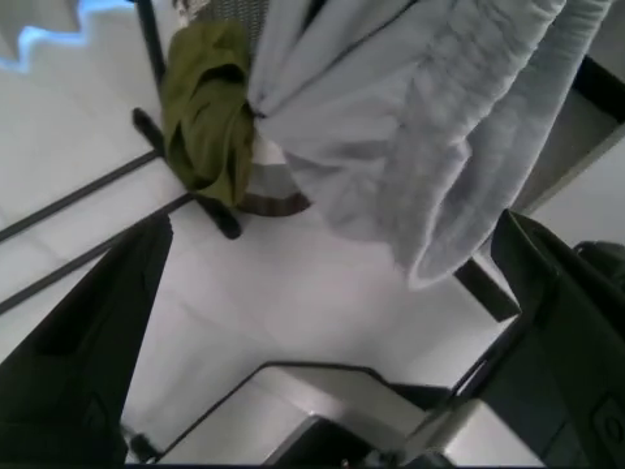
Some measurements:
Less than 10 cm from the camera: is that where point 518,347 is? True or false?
false
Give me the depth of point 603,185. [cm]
~63.9 cm
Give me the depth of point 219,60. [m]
~0.505 m
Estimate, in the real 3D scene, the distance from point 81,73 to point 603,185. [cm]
~116.3 cm
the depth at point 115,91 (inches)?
~41.5 in
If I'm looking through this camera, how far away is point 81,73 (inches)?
~41.8 in
